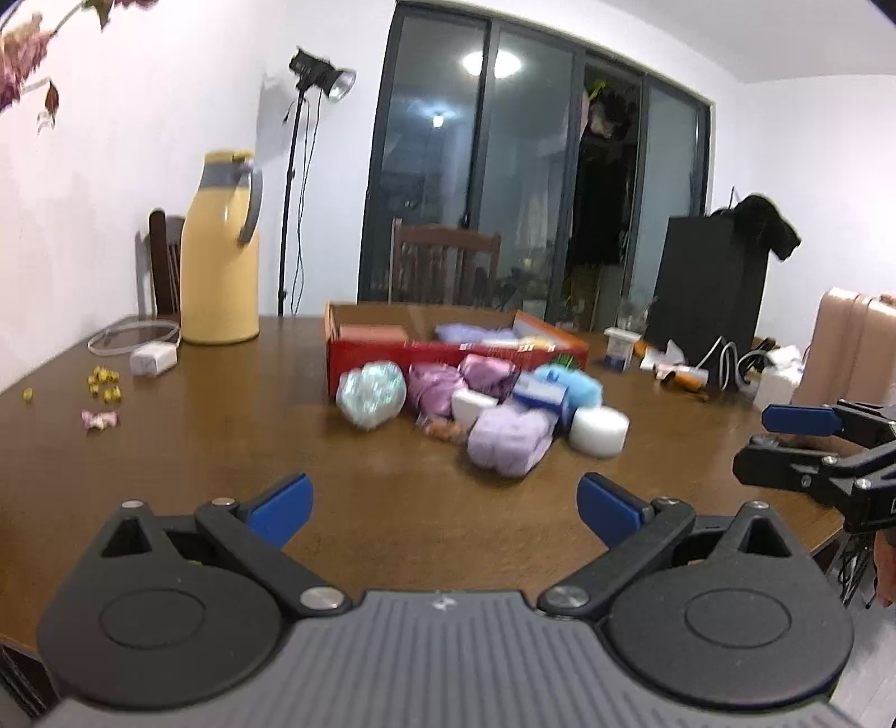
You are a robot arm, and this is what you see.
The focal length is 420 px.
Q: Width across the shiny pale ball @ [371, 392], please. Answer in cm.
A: about 6.8 cm
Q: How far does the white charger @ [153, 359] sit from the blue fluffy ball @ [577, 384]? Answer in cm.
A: about 51.1 cm
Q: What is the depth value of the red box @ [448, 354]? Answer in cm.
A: about 46.8 cm
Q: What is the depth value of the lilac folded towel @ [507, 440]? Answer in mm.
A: about 335 mm
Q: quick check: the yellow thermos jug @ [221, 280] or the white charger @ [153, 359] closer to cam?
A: the white charger
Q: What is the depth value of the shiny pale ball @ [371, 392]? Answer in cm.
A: about 38.3 cm
